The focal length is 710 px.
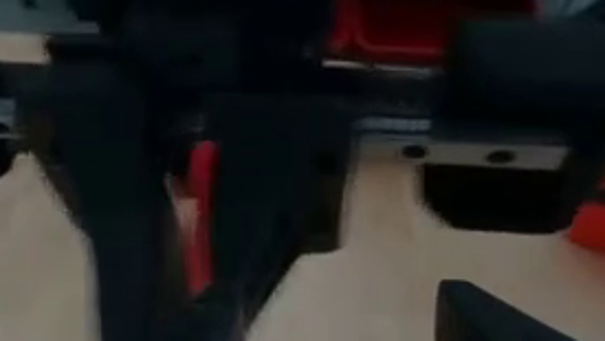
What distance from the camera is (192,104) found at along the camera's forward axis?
15.9cm

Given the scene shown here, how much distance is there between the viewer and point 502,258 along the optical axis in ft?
1.54

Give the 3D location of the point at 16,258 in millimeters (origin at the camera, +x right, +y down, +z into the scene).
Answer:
(-166, 51, 404)

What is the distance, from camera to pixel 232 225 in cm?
14.3

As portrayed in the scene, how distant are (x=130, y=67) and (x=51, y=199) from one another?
327 mm

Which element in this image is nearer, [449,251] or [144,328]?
[144,328]

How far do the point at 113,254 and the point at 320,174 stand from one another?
4.6cm

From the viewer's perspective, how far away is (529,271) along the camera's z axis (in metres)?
0.46

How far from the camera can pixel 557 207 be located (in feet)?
0.59

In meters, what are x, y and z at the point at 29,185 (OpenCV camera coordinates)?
(-0.181, 0.010, 0.465)

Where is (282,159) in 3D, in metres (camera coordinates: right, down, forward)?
(-0.004, -0.002, 0.145)

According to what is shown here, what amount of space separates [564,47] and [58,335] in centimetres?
29.6

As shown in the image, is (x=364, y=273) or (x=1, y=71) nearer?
(x=1, y=71)

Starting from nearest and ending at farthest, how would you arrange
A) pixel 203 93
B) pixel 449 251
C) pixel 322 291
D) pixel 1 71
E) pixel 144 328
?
pixel 144 328
pixel 203 93
pixel 1 71
pixel 322 291
pixel 449 251

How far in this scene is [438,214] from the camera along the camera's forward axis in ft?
0.63

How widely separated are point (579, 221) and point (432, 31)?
1609 mm

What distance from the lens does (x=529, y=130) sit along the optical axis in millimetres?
163

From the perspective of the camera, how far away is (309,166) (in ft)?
0.49

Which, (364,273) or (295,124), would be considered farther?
(364,273)

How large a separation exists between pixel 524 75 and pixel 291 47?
51 millimetres

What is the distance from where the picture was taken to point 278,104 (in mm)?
146

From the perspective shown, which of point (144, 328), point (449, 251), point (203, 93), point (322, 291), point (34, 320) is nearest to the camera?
point (144, 328)

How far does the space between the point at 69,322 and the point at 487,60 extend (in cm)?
28.9
